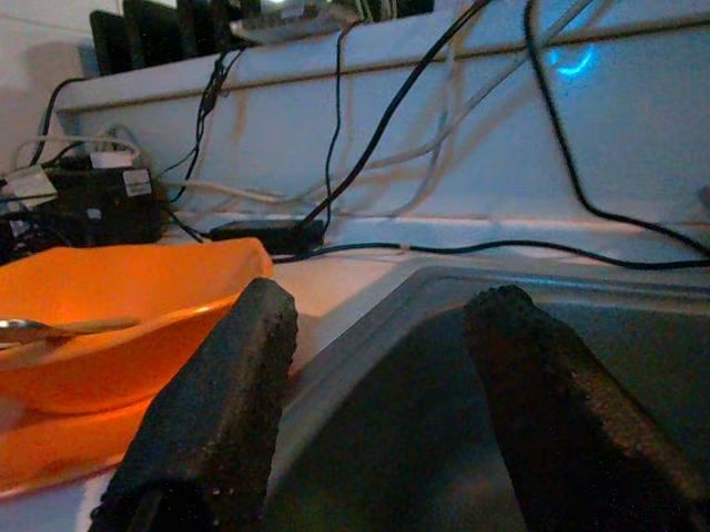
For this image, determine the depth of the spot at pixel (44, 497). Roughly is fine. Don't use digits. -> eighteen centimetres
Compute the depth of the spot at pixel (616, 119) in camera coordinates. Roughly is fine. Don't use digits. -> thirty-seven centimetres
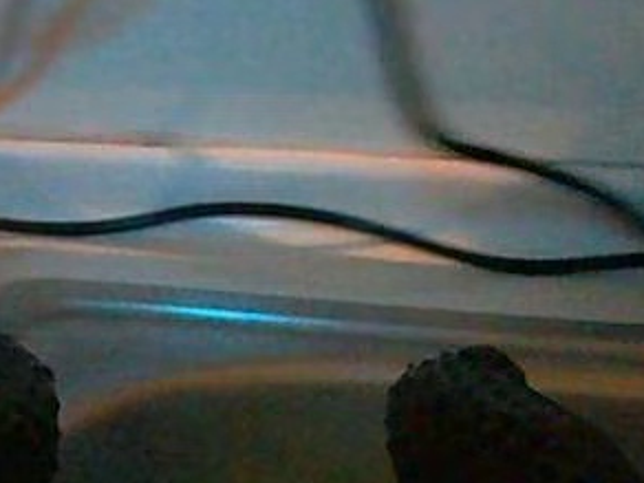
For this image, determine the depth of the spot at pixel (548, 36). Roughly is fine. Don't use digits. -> thirty-two centimetres
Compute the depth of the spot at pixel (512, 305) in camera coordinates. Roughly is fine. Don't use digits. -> thirty-two centimetres
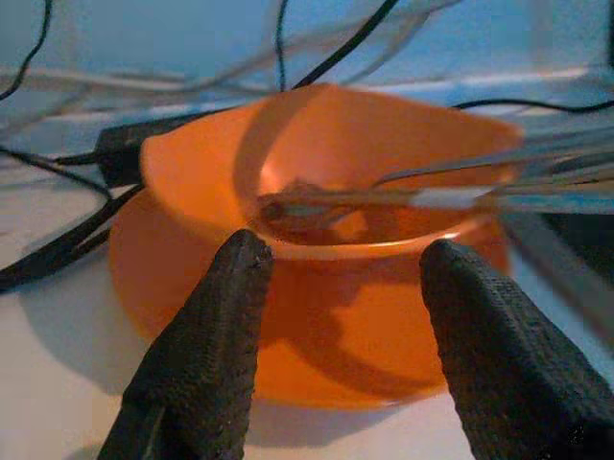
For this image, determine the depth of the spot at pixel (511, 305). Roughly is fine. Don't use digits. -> seven centimetres
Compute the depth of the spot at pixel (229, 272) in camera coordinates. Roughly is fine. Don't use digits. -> eight centimetres
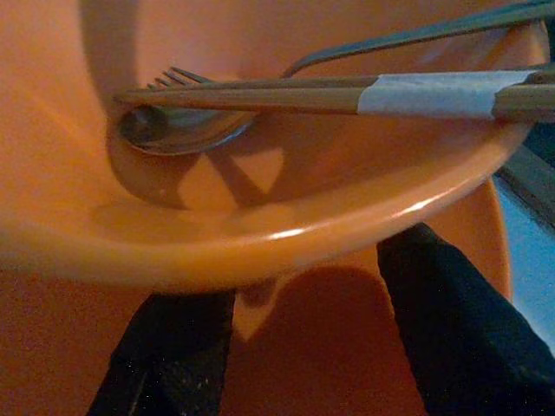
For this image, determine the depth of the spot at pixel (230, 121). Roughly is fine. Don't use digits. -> thirteen centimetres
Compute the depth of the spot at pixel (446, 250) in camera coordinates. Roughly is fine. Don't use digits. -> seven centimetres
